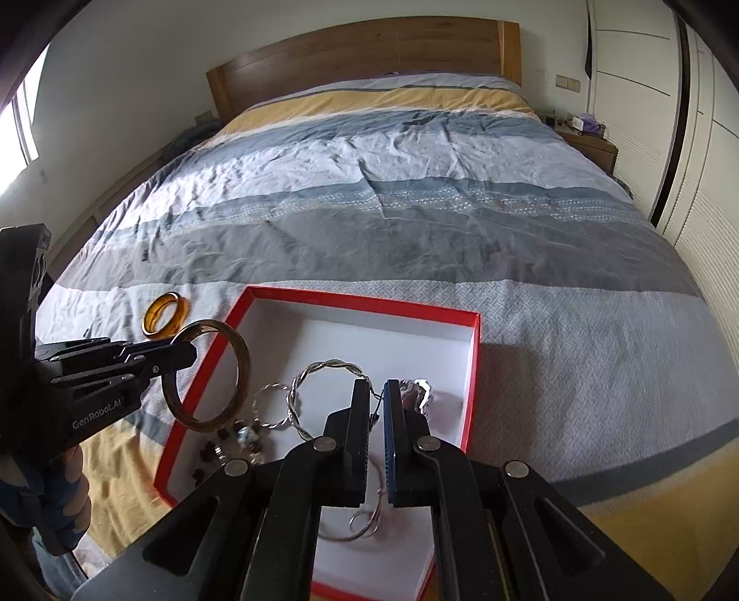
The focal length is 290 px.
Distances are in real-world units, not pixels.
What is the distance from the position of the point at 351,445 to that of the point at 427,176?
45.6 centimetres

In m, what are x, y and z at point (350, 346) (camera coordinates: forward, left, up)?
(0.234, 0.021, -0.026)

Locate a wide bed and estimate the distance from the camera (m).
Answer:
(415, 194), 0.393 m

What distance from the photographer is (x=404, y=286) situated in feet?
0.871

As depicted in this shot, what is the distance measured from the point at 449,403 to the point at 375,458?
0.213ft

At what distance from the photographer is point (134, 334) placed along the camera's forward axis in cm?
28.9

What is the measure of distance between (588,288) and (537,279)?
2.43 inches

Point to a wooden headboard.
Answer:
[364, 50]

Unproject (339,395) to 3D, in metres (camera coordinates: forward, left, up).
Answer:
(0.210, 0.028, -0.062)

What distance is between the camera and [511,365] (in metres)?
0.200

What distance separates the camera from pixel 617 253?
0.871ft

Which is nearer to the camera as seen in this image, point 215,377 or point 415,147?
point 215,377

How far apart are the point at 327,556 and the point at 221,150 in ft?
4.316

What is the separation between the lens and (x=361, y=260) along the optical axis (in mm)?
302

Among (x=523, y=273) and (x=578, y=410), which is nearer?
(x=578, y=410)

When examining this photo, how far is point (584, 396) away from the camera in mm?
171

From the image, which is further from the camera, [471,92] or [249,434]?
[471,92]

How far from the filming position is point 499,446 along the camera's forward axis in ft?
0.543

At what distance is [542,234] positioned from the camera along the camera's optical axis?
0.300 meters
